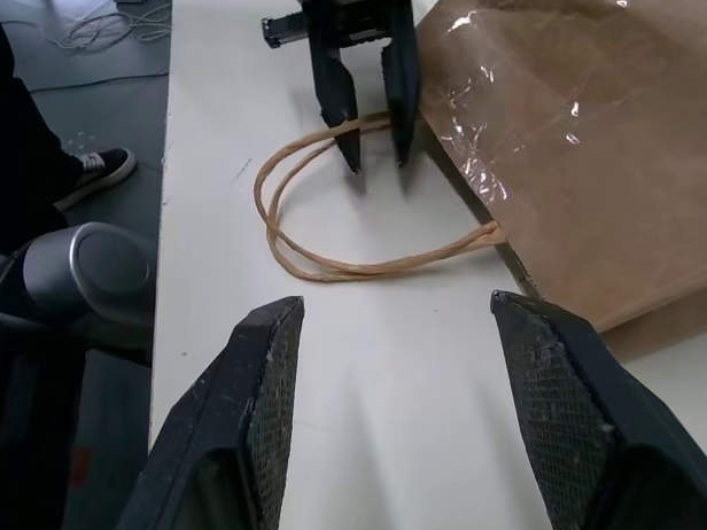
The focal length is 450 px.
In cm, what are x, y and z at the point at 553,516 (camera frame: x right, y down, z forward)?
(3.3, 4.1, 7.4)

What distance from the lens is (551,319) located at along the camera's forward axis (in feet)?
0.257

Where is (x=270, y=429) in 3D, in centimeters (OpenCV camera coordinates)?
(-1.3, 2.6, 7.1)

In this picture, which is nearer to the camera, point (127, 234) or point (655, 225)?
point (655, 225)

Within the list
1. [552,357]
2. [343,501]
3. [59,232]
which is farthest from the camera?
[59,232]

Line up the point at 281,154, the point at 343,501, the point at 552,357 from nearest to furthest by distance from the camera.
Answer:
1. the point at 552,357
2. the point at 343,501
3. the point at 281,154

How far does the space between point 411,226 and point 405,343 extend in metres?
0.060

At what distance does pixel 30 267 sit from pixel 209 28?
0.213 m

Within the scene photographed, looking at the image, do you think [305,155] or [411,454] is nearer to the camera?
[411,454]

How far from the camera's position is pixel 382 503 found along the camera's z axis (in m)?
0.150

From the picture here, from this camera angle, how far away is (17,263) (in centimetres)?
32.7

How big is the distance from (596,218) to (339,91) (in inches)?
4.88

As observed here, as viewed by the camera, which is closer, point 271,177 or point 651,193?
point 651,193

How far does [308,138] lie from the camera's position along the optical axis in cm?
21.4

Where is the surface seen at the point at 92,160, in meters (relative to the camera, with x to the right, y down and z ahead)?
(-0.703, -0.283, 1.213)

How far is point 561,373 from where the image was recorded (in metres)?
0.071

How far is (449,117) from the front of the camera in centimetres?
22.9

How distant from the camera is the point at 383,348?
0.595 feet

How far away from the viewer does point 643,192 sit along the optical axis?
15.8 cm

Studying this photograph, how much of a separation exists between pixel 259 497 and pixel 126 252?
0.338m

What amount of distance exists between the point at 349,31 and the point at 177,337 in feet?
0.542

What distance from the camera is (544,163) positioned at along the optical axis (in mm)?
191

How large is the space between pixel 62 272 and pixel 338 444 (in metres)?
0.262
